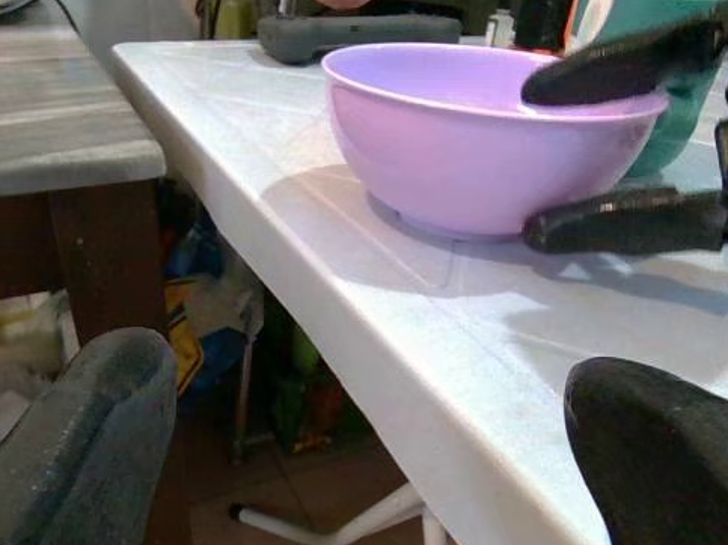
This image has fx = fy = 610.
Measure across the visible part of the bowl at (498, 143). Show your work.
Actual span: about 12.1 cm
Edge pixels: (333, 132), (638, 154)
Apparent span = sqrt((638 - 333)^2 + (154 - 132)^2) = 306 px
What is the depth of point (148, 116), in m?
0.477
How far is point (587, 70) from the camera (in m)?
0.245
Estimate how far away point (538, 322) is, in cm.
21.6
